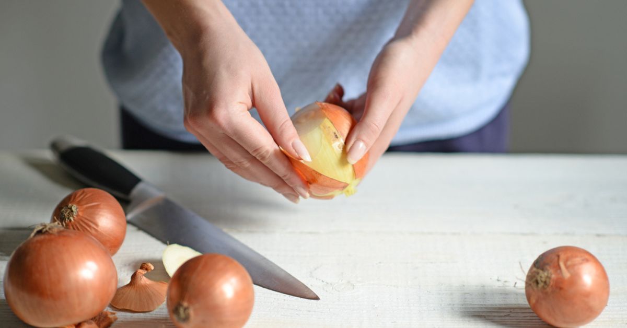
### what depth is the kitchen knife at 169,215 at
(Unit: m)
Roughly 0.816 meters

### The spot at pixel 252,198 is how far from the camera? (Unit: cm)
Roughly 87.7 centimeters

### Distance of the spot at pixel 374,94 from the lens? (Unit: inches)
Roughly 30.2 inches

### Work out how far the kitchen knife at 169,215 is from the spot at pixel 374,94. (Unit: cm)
Roughly 20.9 centimeters

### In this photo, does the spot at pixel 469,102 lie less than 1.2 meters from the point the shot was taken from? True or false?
True

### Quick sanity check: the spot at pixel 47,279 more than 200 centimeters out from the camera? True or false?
False

